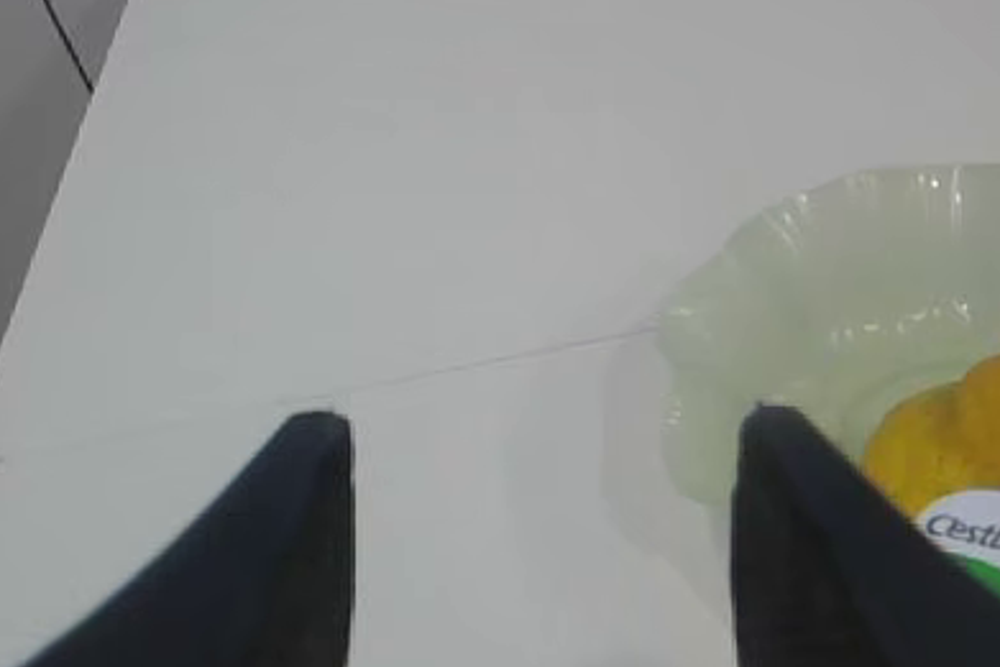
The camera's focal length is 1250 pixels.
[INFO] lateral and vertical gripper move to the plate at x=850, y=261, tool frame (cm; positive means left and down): (-13.2, 14.9)
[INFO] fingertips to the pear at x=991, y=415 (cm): 30.5
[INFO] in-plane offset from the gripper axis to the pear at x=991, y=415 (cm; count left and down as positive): (-14.1, 13.6)
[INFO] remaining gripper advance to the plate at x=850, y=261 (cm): 37.0
